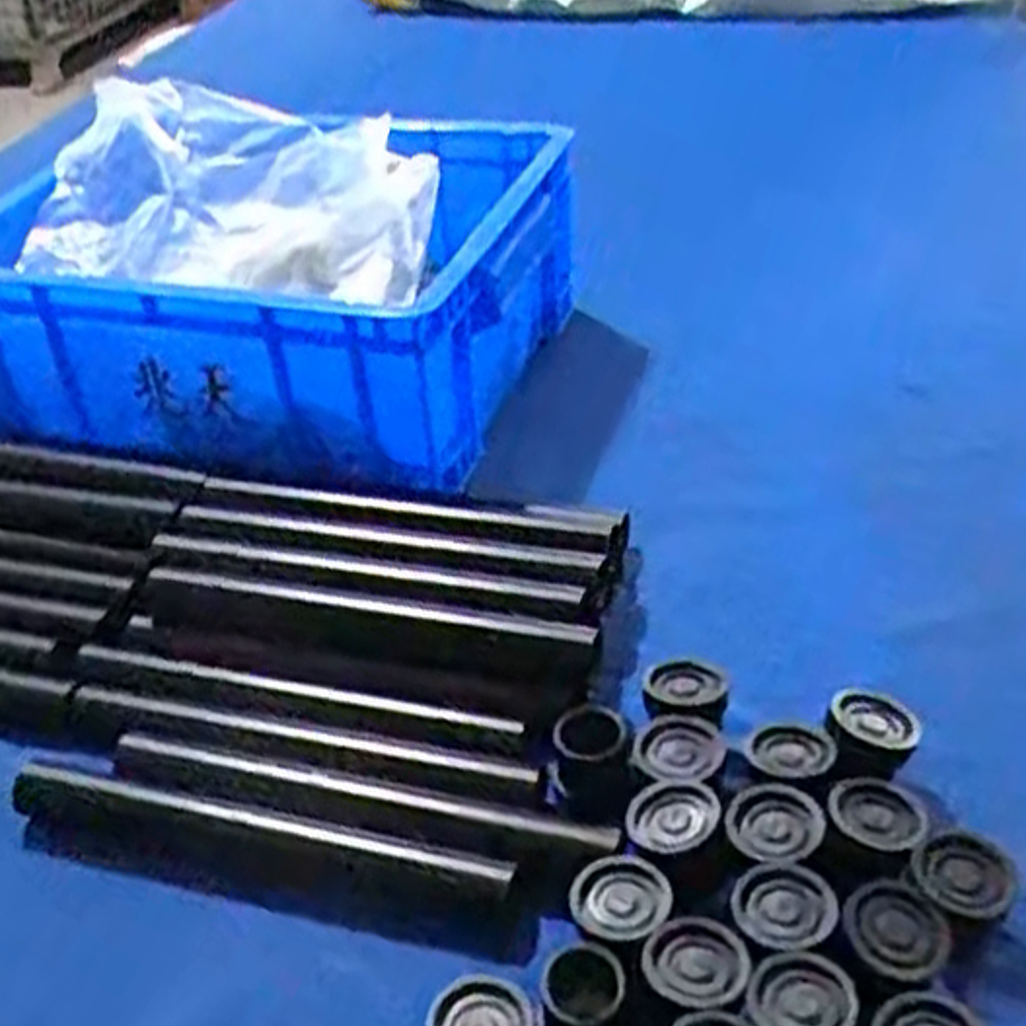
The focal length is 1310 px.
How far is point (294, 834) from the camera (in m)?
0.523
